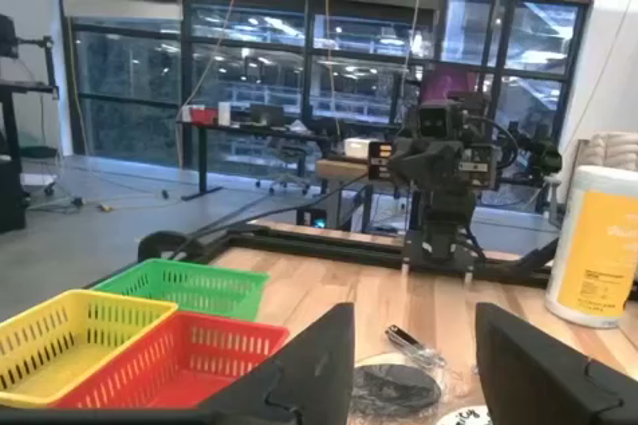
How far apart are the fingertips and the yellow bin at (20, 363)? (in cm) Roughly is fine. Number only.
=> 41
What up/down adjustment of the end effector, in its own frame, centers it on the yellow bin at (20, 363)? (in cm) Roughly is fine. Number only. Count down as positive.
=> 16
